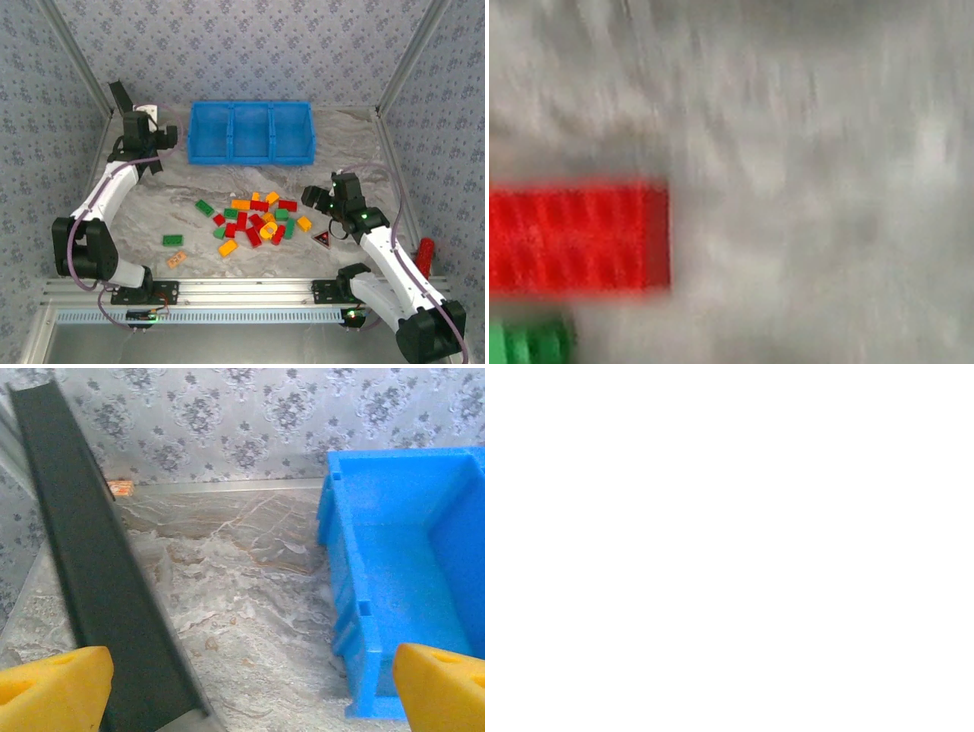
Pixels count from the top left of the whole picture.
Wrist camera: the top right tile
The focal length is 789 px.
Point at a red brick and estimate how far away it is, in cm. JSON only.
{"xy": [560, 236], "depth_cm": 21.8}
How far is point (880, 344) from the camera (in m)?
0.20
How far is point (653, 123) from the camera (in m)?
0.24
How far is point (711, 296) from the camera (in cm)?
22.0
